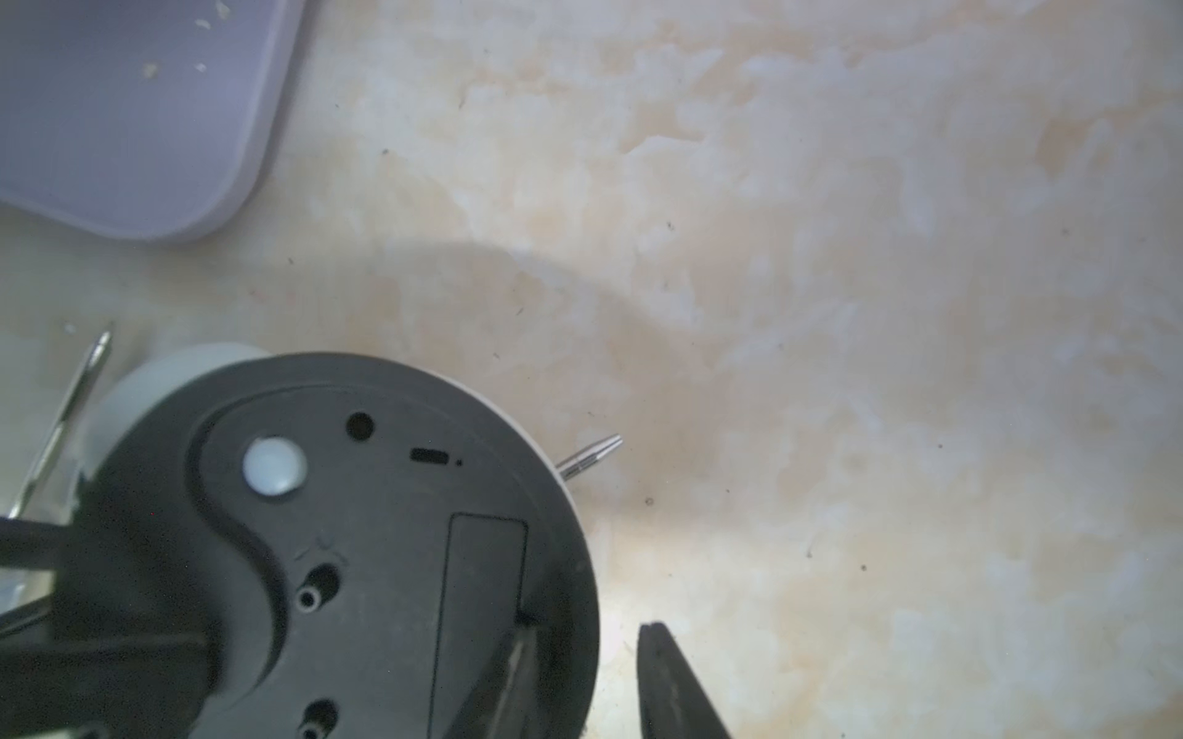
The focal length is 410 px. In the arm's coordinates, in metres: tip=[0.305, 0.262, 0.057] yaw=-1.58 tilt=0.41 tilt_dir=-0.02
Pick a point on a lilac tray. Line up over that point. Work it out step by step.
Lilac tray: at (137, 96)
Going straight down, the gripper lands at: (588, 629)
Gap right in the picture ≈ -0.138 m
Gap up in the picture ≈ 0.133 m
Picture right, in the arm's axes = (cos(yaw), sin(yaw)) = (cos(-1.58), sin(-1.58)) = (-0.009, -1.000)
Picture up, in the arm's axes = (-sin(yaw), cos(yaw)) = (1.000, -0.009)
Move = gap right · picture right + gap up · picture up = -0.138 · (-0.009, -1.000) + 0.133 · (1.000, -0.009) = (0.134, 0.137) m
Goal = tip + move = (0.305, 0.262) + (0.134, 0.137) = (0.439, 0.399) m
Distance to move = √(0.134² + 0.137²) = 0.192 m
Lined up already (within 0.02 m)? 0.192 ≥ 0.02, so no
